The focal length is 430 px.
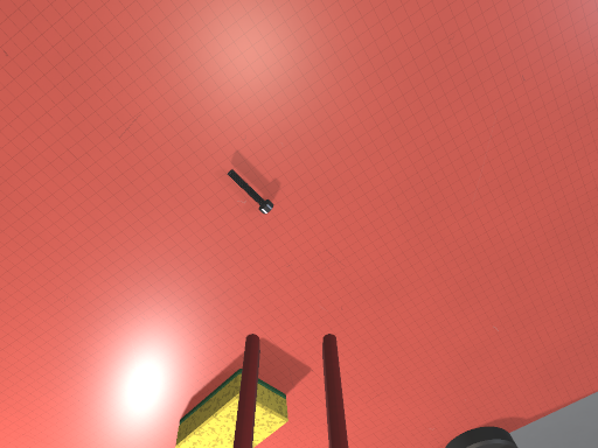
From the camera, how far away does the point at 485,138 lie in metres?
0.338

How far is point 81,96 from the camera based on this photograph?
29.3 centimetres

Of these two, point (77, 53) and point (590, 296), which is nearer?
point (77, 53)

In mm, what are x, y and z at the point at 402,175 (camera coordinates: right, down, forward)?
(83, -39, 346)

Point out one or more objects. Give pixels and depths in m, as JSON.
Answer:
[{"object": "bolt", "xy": [257, 198], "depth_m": 0.334}, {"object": "sponge", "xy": [221, 414], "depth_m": 0.410}]

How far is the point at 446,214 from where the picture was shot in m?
0.368

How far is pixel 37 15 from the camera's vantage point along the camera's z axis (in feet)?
0.879

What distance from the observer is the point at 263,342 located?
0.416m

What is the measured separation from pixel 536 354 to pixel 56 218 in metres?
0.484

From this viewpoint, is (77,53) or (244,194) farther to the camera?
(244,194)

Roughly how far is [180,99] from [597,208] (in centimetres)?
36.3

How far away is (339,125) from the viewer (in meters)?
0.321

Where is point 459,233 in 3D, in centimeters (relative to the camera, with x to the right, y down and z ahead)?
(14.1, 0.9, 37.9)

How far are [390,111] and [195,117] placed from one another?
0.467 feet

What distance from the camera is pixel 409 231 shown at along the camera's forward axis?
37.2 cm

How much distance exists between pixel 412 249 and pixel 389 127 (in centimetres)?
11.5

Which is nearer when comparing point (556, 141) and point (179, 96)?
point (179, 96)

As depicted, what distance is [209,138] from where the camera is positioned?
316 millimetres
